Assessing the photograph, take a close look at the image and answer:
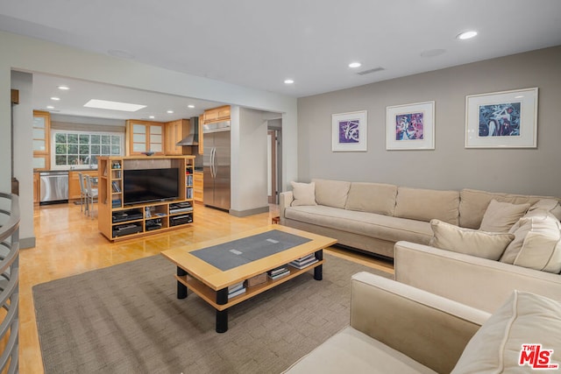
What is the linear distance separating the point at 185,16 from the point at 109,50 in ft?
4.48

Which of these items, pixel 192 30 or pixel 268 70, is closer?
pixel 192 30

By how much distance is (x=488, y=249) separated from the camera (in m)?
1.79

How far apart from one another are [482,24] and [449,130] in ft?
4.94

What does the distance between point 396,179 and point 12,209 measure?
4321 mm

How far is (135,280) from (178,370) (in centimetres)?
150

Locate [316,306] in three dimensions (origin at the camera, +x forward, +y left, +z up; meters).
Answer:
(2.46, -0.31, -1.03)

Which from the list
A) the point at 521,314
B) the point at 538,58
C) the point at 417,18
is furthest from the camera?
the point at 538,58

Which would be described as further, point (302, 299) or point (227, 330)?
point (302, 299)

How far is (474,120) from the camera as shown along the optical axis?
3.62m

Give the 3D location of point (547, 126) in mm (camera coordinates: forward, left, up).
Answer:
(3146, -2935, 665)

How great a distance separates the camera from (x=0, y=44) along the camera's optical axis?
279 cm

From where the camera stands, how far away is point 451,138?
3.83 m

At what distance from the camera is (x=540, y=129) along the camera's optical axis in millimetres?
3184

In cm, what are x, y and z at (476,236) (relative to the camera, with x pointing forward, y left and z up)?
(184, -126, -32)

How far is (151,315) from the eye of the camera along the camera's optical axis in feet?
7.56

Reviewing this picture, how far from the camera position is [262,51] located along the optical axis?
10.7 feet

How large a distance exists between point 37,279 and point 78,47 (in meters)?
2.54

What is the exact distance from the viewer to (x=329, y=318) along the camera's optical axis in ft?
7.52

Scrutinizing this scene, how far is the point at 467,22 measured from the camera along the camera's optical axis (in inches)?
99.7

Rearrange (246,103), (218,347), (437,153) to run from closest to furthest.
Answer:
(218,347), (437,153), (246,103)

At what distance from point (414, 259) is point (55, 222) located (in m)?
6.19

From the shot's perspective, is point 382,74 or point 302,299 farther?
point 382,74
